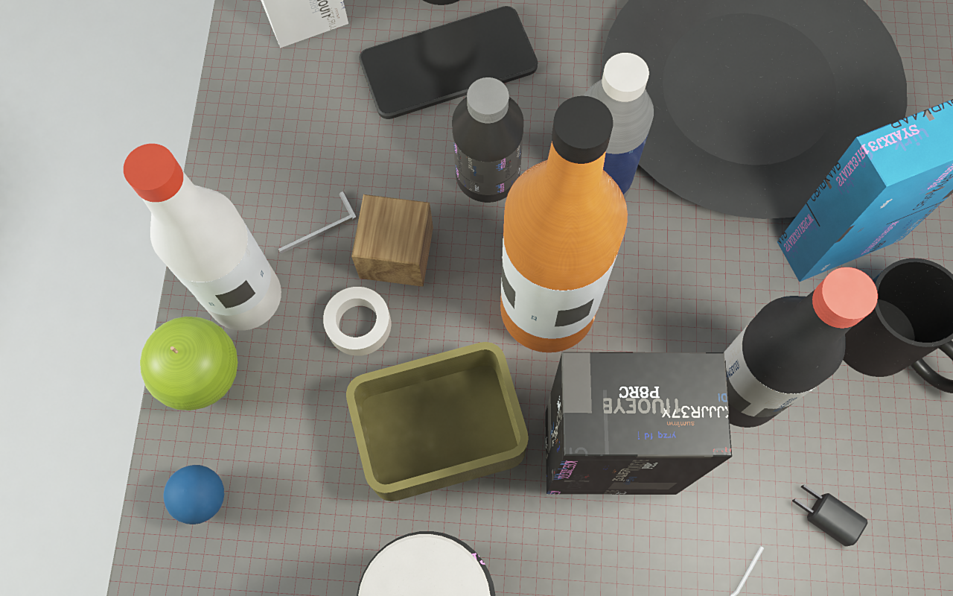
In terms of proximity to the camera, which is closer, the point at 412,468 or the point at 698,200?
the point at 412,468

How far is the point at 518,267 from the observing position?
0.617 m

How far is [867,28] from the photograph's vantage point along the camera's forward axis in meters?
0.835

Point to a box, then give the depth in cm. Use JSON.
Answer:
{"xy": [874, 193], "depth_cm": 62.3}

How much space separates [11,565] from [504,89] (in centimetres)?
120.6

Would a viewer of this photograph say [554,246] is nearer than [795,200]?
Yes

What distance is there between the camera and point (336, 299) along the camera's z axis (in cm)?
75.7

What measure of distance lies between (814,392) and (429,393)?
0.978 feet

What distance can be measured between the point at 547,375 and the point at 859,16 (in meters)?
0.420

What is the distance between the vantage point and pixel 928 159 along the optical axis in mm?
612

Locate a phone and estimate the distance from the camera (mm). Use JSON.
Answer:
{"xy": [447, 61], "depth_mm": 837}

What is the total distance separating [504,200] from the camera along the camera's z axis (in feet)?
2.635

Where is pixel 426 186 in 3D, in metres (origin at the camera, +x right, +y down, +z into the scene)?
(-0.042, -0.093, 0.808)

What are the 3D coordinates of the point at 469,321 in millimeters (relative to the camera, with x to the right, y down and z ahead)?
(-6, 19, 770)

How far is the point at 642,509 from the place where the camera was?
72.2 centimetres

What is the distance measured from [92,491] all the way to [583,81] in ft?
3.548

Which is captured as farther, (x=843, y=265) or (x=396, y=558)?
(x=843, y=265)

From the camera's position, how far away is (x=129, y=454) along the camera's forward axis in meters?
1.528

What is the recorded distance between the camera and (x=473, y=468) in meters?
0.683
